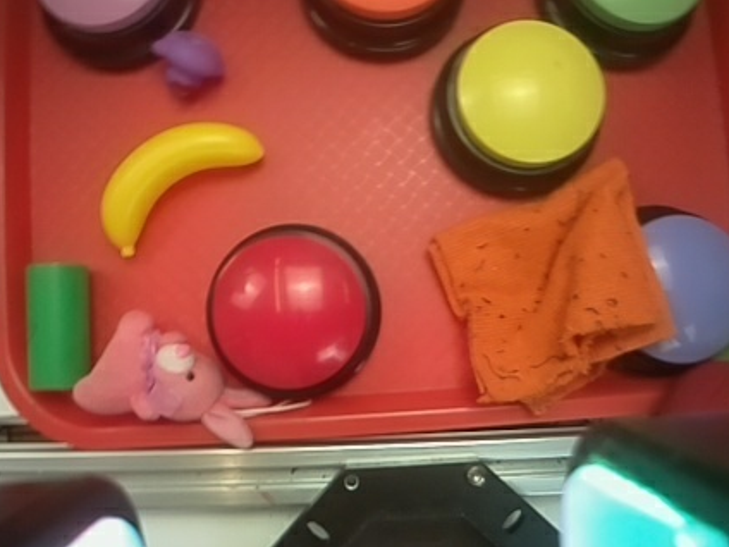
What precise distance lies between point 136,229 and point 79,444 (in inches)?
4.26

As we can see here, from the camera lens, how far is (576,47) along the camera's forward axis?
0.896 ft

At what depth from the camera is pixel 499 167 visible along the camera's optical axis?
27.7 centimetres

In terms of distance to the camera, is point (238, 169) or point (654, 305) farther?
point (238, 169)

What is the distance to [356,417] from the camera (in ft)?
0.890

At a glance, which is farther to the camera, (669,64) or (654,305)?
(669,64)

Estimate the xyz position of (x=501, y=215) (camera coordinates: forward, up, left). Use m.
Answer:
(0.284, 0.029, -0.068)

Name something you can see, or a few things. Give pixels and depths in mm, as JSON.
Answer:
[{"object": "yellow button", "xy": [530, 95], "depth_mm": 267}, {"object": "pink plush toy", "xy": [155, 375], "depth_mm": 256}, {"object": "red tray", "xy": [361, 147], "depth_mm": 298}, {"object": "orange cloth", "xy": [557, 289], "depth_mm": 264}, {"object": "blue button", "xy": [698, 289], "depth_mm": 262}, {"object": "red button", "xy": [293, 307], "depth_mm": 256}]

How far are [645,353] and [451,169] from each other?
0.433 feet

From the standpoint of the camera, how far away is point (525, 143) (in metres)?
0.267

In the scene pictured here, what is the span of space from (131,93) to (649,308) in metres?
0.273

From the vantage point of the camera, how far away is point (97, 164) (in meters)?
0.291

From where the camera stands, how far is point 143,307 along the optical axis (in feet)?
0.927

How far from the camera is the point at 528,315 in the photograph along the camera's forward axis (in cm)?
27.6

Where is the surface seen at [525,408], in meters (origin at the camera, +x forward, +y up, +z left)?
(0.269, -0.065, -0.078)

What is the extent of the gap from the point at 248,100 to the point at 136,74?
61mm

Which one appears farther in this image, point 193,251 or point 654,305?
point 193,251

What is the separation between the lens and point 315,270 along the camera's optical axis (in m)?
0.260
